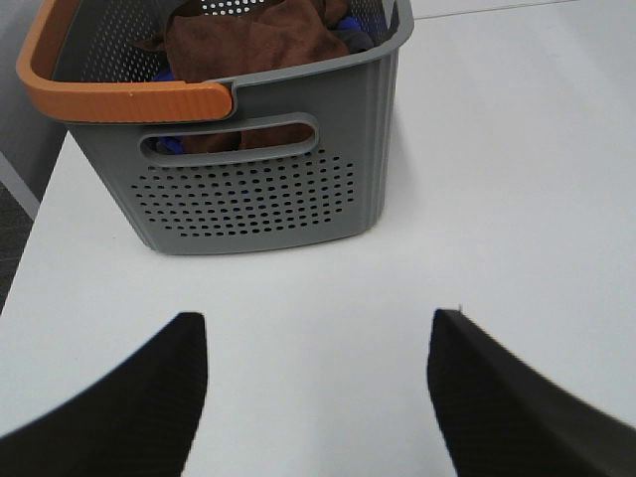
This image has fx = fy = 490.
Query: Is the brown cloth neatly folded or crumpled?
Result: The brown cloth is crumpled.
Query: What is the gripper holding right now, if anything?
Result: nothing
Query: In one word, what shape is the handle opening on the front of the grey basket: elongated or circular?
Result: elongated
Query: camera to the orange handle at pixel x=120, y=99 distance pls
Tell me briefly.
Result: It's about 29.5 cm away.
